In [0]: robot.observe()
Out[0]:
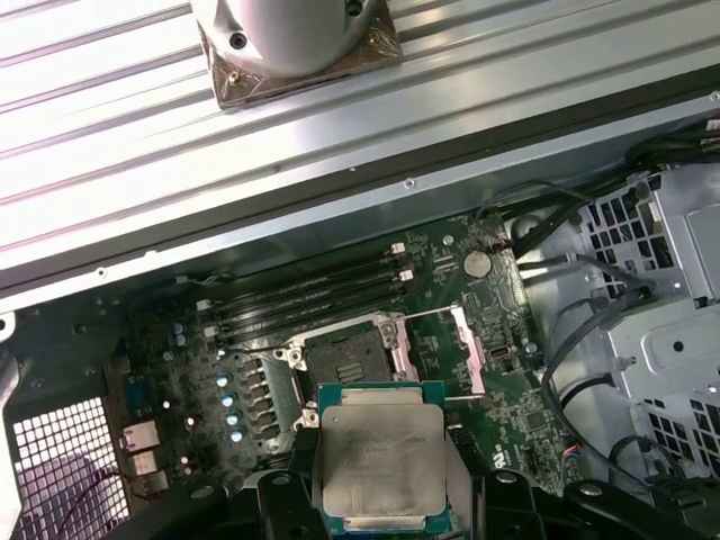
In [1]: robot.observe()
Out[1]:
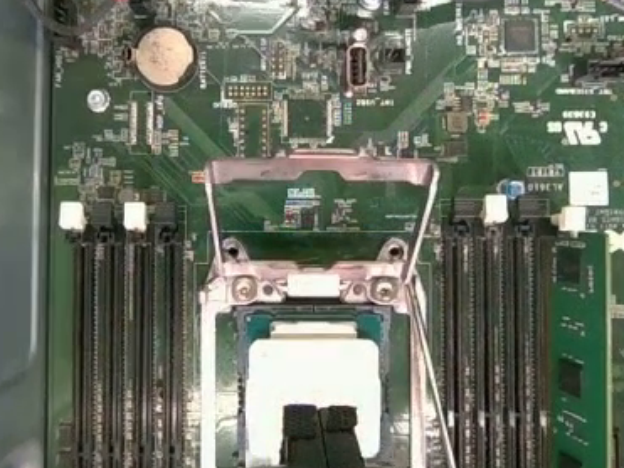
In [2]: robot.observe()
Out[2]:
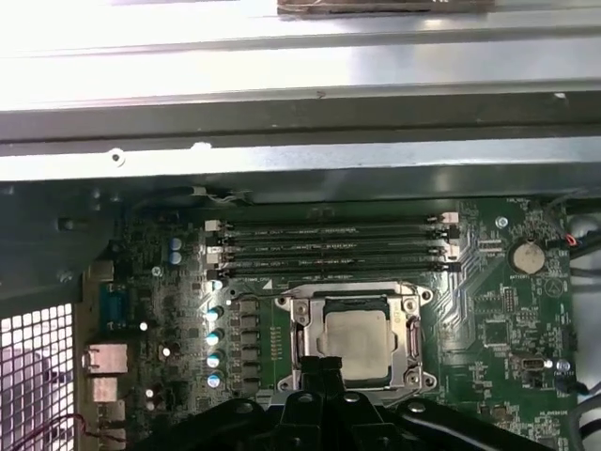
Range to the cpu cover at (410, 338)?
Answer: 236 millimetres.
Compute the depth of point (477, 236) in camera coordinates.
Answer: Depth: 244 millimetres.
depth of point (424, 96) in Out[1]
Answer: Roughly 228 millimetres from the viewpoint.
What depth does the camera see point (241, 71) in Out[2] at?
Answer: Somewhere near 276 millimetres.
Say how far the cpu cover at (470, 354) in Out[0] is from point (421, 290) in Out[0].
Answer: Approximately 59 millimetres.
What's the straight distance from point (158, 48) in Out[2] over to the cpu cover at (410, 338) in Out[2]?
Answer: Looks like 274 millimetres.
